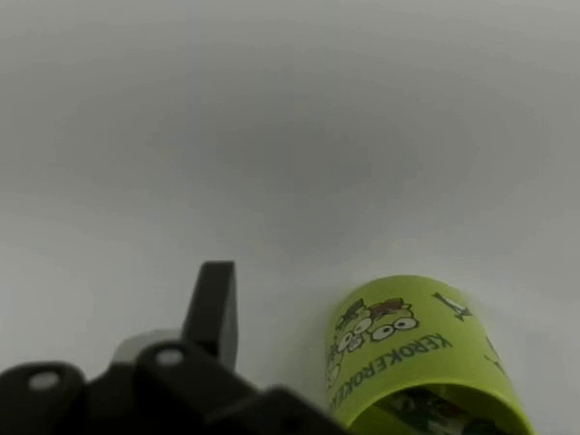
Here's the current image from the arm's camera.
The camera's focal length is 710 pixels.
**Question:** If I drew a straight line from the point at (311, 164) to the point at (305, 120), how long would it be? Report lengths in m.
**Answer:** 0.022 m

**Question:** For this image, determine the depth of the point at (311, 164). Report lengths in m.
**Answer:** 0.345 m

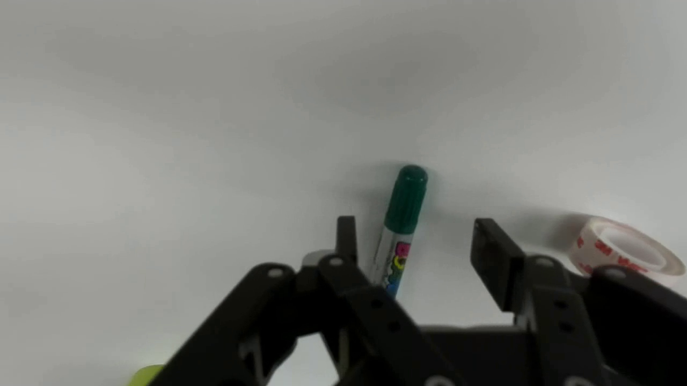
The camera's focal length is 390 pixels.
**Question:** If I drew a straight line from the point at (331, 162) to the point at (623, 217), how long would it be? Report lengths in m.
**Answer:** 0.155 m

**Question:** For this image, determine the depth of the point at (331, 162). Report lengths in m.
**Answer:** 0.211 m

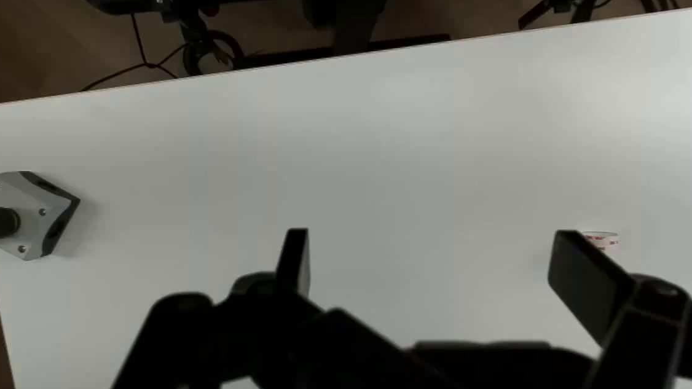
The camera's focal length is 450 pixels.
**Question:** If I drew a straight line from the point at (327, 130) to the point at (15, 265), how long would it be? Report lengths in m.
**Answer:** 0.429 m

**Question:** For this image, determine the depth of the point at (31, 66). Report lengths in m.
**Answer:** 1.414 m

